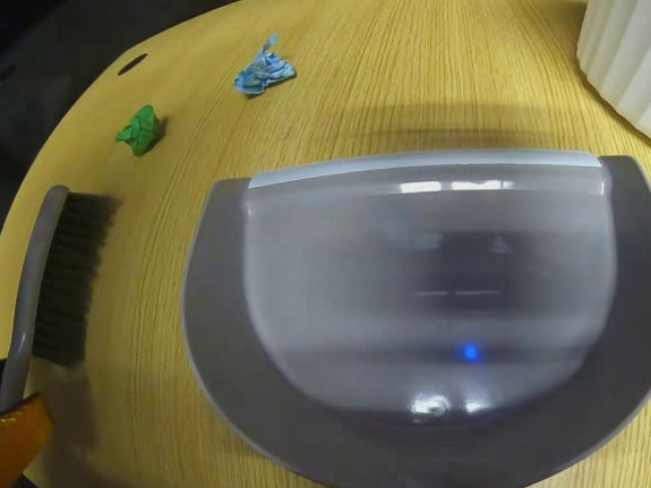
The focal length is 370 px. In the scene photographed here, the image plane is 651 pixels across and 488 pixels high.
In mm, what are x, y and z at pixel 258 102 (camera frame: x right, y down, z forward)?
(-67, -144, 301)

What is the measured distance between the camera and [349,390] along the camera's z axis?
15.6 centimetres

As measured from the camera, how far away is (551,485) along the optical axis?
11.5 centimetres

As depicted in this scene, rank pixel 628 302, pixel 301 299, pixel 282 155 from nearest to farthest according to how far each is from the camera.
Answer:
pixel 628 302 < pixel 301 299 < pixel 282 155

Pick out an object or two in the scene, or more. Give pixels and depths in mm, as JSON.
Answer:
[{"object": "dustpan", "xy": [436, 285], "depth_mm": 168}]

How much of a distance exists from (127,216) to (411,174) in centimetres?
25.2

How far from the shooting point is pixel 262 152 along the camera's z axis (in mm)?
267

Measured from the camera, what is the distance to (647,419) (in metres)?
0.110

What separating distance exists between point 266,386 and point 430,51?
0.313 metres

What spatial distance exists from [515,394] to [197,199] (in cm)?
25.6

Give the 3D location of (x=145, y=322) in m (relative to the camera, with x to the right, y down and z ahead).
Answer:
(-0.135, 0.054, 0.238)

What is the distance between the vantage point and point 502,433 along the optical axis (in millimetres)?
117

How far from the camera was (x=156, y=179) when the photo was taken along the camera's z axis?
0.301 meters

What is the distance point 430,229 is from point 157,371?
0.203m

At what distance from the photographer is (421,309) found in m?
0.165

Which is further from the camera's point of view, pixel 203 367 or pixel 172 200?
pixel 172 200

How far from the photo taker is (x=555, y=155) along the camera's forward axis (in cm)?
15.9
